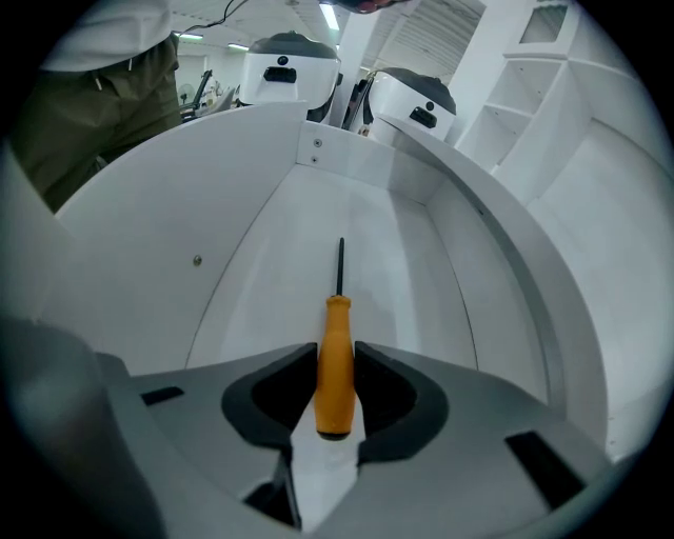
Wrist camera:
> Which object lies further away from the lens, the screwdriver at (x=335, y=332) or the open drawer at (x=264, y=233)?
The open drawer
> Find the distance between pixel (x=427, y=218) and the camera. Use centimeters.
27.2 cm
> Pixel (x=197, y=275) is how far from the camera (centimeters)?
8.8 cm
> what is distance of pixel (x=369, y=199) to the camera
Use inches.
9.7 in
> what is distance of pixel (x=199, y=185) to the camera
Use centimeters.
7.0 cm
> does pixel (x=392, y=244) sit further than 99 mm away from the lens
Yep
